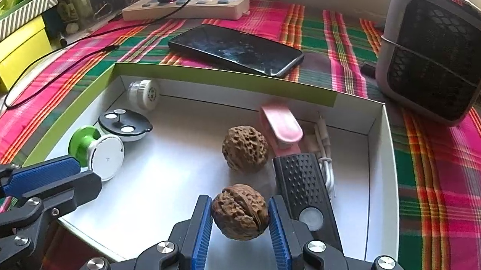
1. If this photo were rotated 180 degrees, would the grey heater at <427, 48> end up right of centre?
No
2. With view-space z negative in front of the camera, would the power strip at <230, 7> or the grey heater at <427, 48> have a z of smaller magnitude? Answer the grey heater at <427, 48> or the power strip at <230, 7>.
The grey heater
3. Would sliding the power strip at <230, 7> a little rightward in the image bring it nearer to the grey heater at <427, 48>?
Yes
4. If fog creeps into the image from the top edge, which of the walnut at <240, 215> or the grey heater at <427, 48> is swallowed first?
The grey heater
5. If the image were displayed upside down on a monitor, which of the power strip at <230, 7> or the walnut at <240, 215> would a viewer see further down the screen?
The power strip
